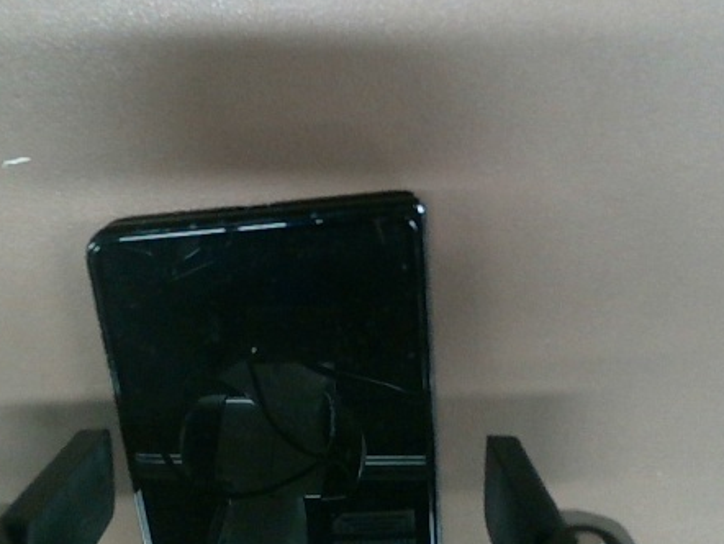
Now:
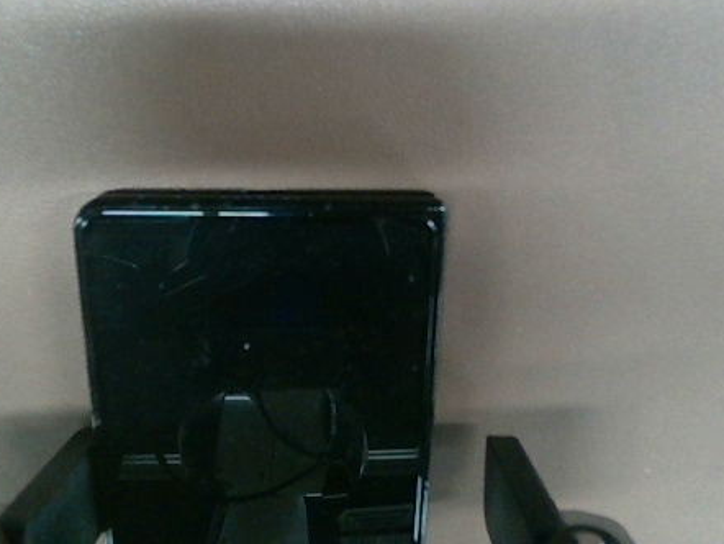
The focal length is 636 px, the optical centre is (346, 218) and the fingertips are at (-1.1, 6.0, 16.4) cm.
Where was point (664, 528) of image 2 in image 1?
[663, 523]
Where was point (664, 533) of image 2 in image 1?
[662, 530]
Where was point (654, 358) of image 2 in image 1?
[645, 355]
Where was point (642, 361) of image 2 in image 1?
[634, 358]
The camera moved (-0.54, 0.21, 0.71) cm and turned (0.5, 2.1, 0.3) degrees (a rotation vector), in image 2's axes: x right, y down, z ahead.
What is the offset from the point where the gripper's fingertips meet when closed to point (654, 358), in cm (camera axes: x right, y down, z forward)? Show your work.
Match in image 1: (645, 355)
Lens distortion: small
Without the rotation = (645, 355) rotated by (-0.5, -2.1, -0.3) degrees = (618, 357)
Parallax in x = 618 - 654 = -36 px
Pixels from centre = 618 - 346 = 272 px
Depth = (focal length * move right - pixels from centre * move ahead) / parallax = (636 * (-0.54) - 272 * 0.71) / (-36) = (-343.44 - 193.12) / (-36) = -536.56 / (-36) = 14.9 cm
Right of the camera = (x - centre x) * depth / focal length = (654 - 346) * 14.9 / 636 = 7.2 cm
Down from the camera = (y - centre y) * depth / focal length = (358 - 218) * 14.9 / 636 = 3.3 cm
From the fingertips = (right, down, depth) - fingertips = (7.2, 3.3, 14.9) - (-1.1, 6.0, 16.4) = (8.3, -2.7, -1.5) cm
Between the fingers? no
